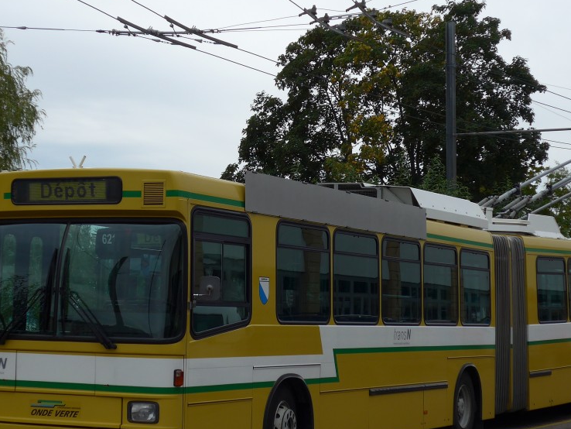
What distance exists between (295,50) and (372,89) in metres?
4.62

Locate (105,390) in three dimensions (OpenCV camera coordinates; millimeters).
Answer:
(-1528, 1495, 10060)

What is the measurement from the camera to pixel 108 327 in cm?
1017

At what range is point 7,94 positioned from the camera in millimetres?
30950

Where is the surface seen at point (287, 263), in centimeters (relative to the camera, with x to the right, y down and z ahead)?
(2, 48, 1165)

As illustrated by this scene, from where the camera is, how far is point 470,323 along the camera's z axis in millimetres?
15884

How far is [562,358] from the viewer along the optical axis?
18685 mm

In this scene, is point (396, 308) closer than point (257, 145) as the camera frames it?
Yes

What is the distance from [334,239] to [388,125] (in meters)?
31.2

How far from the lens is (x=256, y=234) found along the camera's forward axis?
1116 cm

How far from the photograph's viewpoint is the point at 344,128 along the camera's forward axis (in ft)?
147

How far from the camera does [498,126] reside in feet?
145

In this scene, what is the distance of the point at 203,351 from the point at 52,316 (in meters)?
1.38

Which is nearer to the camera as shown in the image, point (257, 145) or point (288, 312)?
point (288, 312)

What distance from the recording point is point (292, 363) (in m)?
11.6

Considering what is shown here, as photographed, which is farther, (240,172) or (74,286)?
(240,172)

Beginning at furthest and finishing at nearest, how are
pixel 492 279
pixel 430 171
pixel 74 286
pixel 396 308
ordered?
pixel 430 171 > pixel 492 279 > pixel 396 308 > pixel 74 286

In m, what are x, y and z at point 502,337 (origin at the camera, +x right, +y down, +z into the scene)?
(3.06, 1.73, 16.78)

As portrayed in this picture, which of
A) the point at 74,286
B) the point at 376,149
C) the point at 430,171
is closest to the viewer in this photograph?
the point at 74,286

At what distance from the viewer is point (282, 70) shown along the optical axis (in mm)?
46356

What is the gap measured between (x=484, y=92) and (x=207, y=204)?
36.2 m

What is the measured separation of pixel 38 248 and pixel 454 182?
14.5 meters

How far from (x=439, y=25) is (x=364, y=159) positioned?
6157mm
